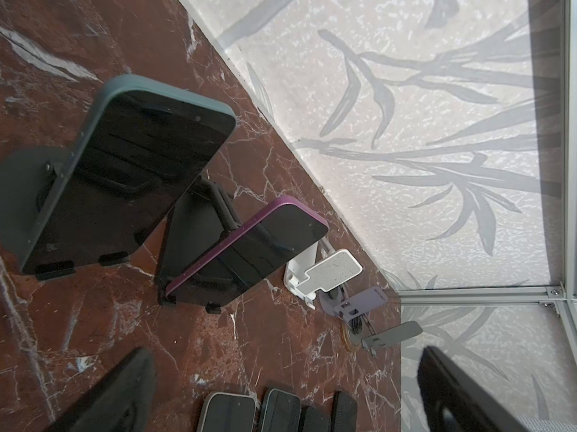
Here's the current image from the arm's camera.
Operator: In a y-up frame laid over the photo, is the y component of the offset vector from the teal-cased phone at (121, 180) toward the purple-cased phone at (253, 248) negative or positive?
Robot: Negative
Operator: Suppose a toss meant for the teal-cased phone at (121, 180) hit the purple-cased phone at (253, 248) instead. Did it go wide to the right or left of the target, as seen by the camera?
Robot: Right
Operator: If I flick the teal-cased phone at (121, 180) sideways toward whichever left-or-right border of the image is closest, does it go left or right?
Robot: Left
